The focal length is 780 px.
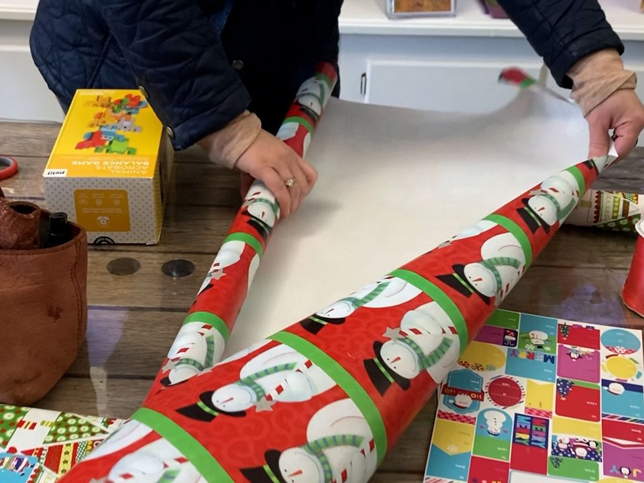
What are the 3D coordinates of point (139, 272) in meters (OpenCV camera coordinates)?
(-0.24, 0.04, 1.01)

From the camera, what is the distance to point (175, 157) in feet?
4.22

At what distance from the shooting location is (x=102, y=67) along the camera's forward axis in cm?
120

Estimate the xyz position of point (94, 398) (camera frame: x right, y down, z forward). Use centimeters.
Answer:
(-24, 16, 81)

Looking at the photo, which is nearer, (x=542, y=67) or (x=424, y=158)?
(x=424, y=158)

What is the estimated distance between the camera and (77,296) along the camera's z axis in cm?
83

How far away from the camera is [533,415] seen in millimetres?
795

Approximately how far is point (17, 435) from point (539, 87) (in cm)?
96

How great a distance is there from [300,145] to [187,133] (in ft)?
0.59

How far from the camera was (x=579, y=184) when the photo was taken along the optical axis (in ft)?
3.34

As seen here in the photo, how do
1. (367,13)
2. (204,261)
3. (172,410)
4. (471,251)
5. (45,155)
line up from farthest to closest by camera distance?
(367,13) → (45,155) → (204,261) → (471,251) → (172,410)

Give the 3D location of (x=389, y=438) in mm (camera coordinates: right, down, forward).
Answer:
(59, 172, 687)

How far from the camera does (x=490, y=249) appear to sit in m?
0.86

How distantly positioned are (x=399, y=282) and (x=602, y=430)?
0.25m

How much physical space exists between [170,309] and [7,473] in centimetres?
29

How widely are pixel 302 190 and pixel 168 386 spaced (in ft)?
1.34

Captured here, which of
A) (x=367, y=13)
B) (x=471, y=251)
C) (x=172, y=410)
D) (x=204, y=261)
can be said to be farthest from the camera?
(x=367, y=13)

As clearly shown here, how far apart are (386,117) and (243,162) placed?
14.4 inches

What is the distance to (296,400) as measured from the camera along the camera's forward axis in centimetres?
63

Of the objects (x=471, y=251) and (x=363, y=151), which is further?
(x=363, y=151)

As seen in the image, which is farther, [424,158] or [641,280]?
[424,158]

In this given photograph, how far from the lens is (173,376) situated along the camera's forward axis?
0.69 m

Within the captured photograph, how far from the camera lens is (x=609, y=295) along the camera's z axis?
3.28 ft
